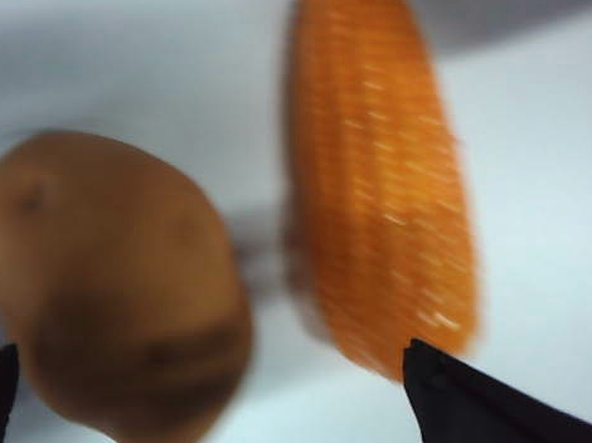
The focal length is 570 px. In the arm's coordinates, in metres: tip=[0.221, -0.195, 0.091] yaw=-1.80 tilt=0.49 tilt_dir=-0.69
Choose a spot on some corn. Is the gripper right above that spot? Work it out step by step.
Corn: pixel (382, 195)
Spot straight below the gripper: (195, 352)
Gap right in the picture ≈ 0.061 m
Gap up in the picture ≈ 0.045 m
Picture right, in the arm's axes = (cos(yaw), sin(yaw)) = (cos(-1.80), sin(-1.80)) = (-0.227, -0.974)
Picture up, in the arm's axes = (-sin(yaw), cos(yaw)) = (0.974, -0.227)
Move = gap right × picture right + gap up × picture up = 0.061 × (-0.227, -0.974) + 0.045 × (0.974, -0.227) = (0.030, -0.070) m
New position = tip + move = (0.221, -0.195) + (0.030, -0.070) = (0.251, -0.265) m
Distance to move = √(0.030² + (-0.070)²) = 0.076 m
Lined up (within 0.02 m)? 0.076 ≥ 0.02, so no
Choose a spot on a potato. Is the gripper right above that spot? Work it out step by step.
Potato: pixel (117, 290)
Spot straight below the gripper: (195, 352)
Gap right in the picture ≈ -0.021 m
Gap up in the picture ≈ 0.017 m
Picture right, in the arm's axes = (cos(yaw), sin(yaw)) = (cos(-1.80), sin(-1.80)) = (-0.227, -0.974)
Picture up, in the arm's axes = (-sin(yaw), cos(yaw)) = (0.974, -0.227)
Move = gap right × picture right + gap up × picture up = -0.021 × (-0.227, -0.974) + 0.017 × (0.974, -0.227) = (0.021, 0.017) m
New position = tip + move = (0.221, -0.195) + (0.021, 0.017) = (0.242, -0.178) m
Distance to move = √(0.021² + 0.017²) = 0.027 m
Lined up (within 0.02 m)? 0.027 ≥ 0.02, so no
